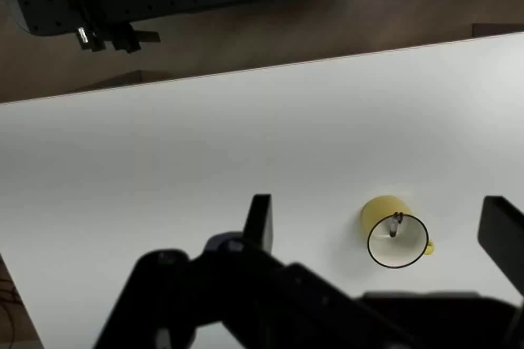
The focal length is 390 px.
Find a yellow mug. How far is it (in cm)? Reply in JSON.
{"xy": [399, 242], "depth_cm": 65.0}
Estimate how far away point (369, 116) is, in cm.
60.5
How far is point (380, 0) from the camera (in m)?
1.266
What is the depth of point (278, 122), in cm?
59.9
